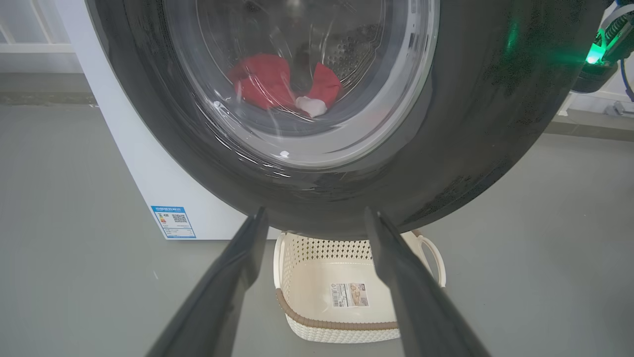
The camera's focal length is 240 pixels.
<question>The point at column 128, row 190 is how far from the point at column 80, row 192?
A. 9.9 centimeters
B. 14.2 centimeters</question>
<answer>B.</answer>
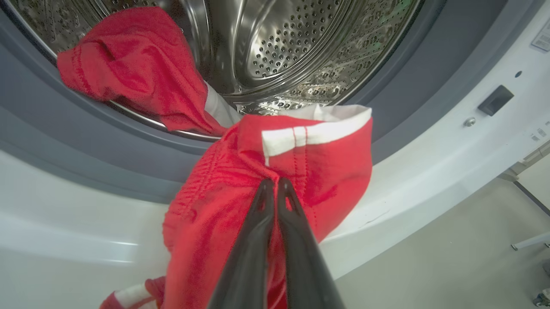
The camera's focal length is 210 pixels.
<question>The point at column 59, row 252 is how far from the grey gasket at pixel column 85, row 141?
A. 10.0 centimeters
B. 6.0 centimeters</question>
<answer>A.</answer>
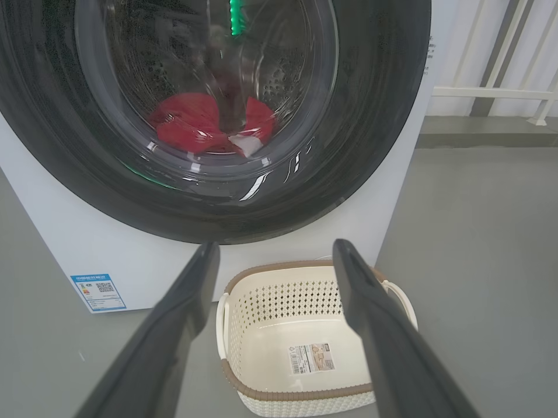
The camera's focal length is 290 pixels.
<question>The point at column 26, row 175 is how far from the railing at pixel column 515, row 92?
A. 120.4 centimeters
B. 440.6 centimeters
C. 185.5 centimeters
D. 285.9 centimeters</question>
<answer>C.</answer>
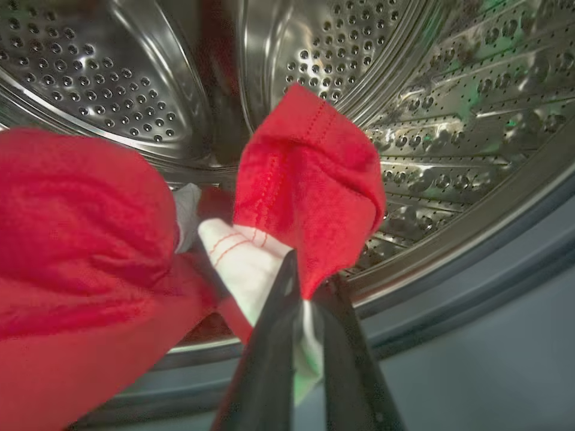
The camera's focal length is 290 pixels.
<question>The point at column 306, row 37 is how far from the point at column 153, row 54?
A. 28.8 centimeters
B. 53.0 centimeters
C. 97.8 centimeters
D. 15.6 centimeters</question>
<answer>D.</answer>
